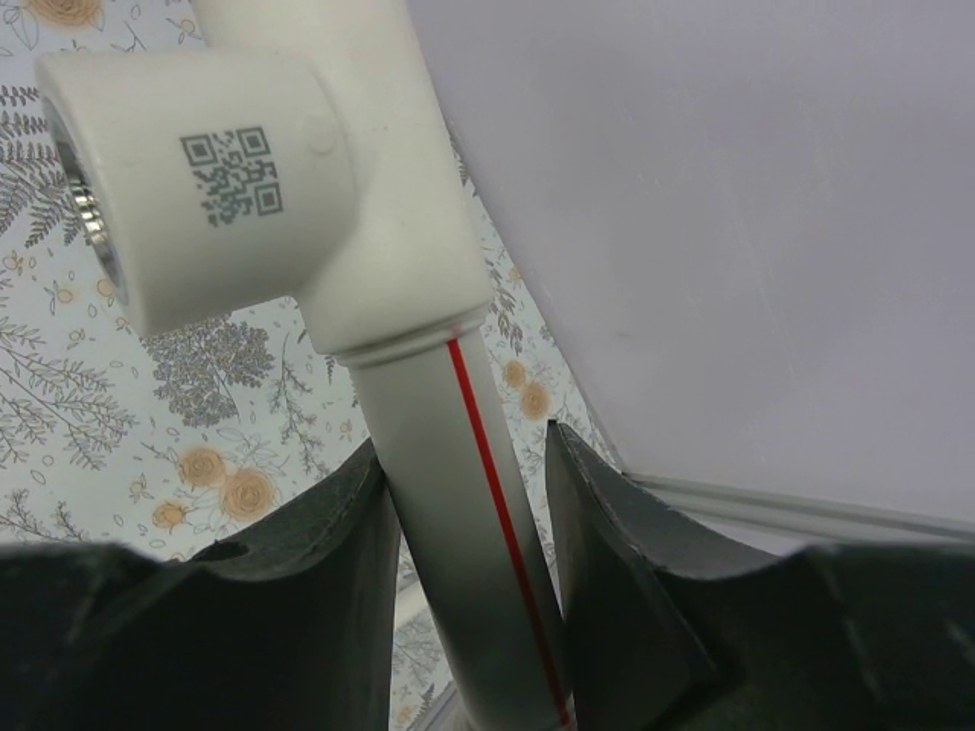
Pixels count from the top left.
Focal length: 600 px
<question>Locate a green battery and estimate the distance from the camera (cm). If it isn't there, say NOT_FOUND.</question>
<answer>NOT_FOUND</answer>
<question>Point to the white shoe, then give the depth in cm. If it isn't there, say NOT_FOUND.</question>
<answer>NOT_FOUND</answer>
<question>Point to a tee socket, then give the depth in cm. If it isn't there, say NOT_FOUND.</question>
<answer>[230, 183], 7.5 centimeters</answer>
